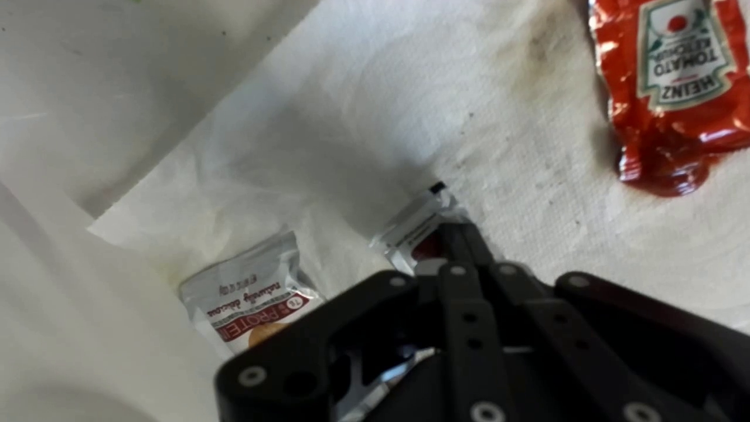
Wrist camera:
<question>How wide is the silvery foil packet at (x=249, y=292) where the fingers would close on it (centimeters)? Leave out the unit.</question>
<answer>3.3</answer>
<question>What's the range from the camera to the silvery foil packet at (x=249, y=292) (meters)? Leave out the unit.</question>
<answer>0.186</answer>
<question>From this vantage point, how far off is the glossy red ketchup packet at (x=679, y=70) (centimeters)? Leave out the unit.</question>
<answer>13.3</answer>
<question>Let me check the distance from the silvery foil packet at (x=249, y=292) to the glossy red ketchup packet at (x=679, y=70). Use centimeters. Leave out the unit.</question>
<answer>17.6</answer>
